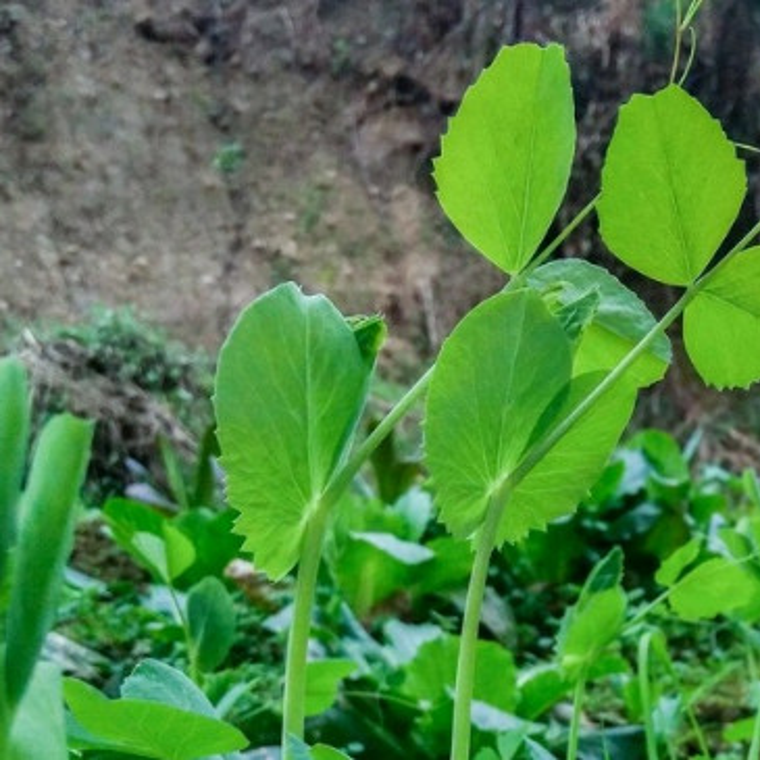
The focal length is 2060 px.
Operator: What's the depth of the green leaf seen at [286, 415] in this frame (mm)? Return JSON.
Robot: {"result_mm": 376}
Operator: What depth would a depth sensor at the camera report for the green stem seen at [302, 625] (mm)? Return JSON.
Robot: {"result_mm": 383}
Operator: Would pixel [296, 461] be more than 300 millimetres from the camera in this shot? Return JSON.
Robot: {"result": true}
